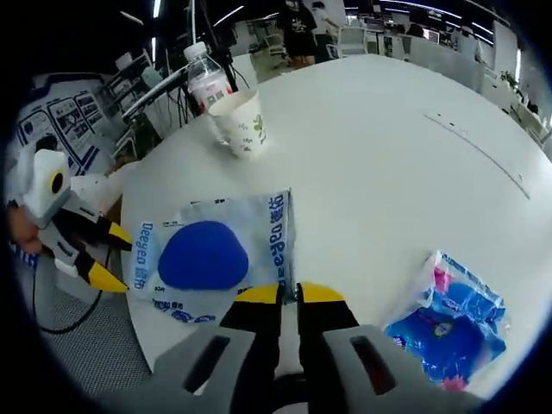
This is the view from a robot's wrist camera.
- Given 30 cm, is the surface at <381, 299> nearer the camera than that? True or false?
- True
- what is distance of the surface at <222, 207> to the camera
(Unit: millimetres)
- 190 mm
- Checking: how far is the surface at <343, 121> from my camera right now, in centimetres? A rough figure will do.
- 26 cm
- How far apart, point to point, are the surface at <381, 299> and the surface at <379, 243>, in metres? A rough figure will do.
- 0.05 m
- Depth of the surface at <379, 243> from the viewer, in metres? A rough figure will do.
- 0.14 m
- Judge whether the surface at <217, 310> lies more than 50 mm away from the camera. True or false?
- True
